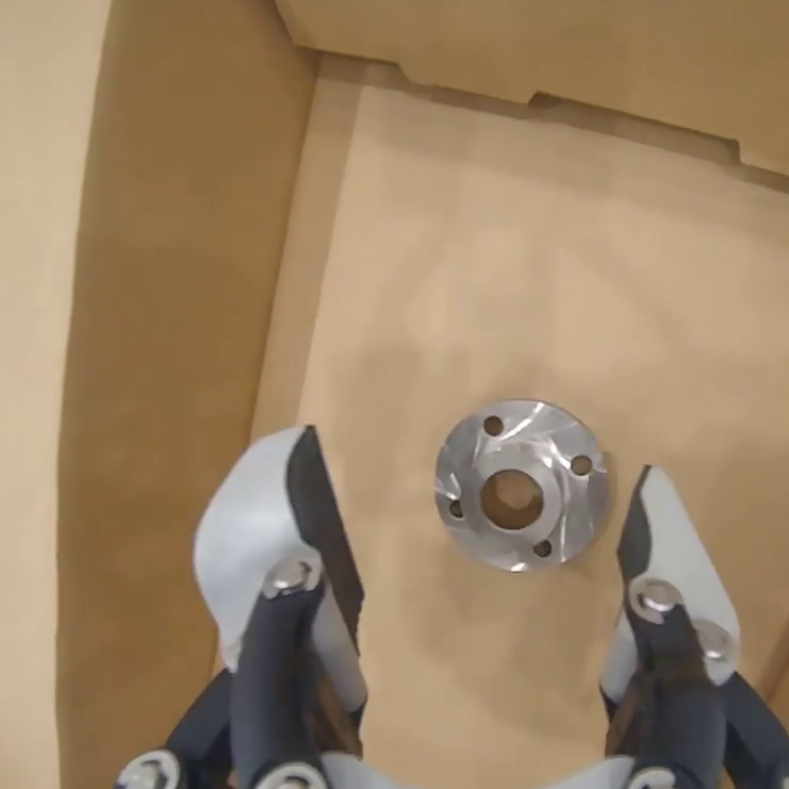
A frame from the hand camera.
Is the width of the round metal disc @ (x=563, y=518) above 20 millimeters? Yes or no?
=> Yes
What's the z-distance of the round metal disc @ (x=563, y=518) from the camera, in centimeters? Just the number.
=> 16.0
